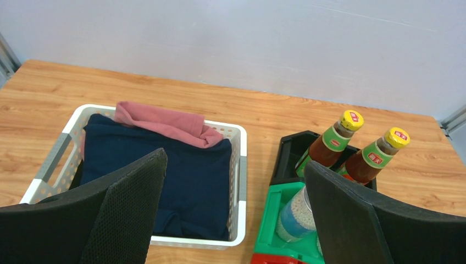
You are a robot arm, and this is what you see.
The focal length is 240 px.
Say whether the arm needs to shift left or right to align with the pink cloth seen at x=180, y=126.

left

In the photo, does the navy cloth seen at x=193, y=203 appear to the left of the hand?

yes

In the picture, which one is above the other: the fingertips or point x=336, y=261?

the fingertips

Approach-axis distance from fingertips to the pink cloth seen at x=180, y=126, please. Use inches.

7.8

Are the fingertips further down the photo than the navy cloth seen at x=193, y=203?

no

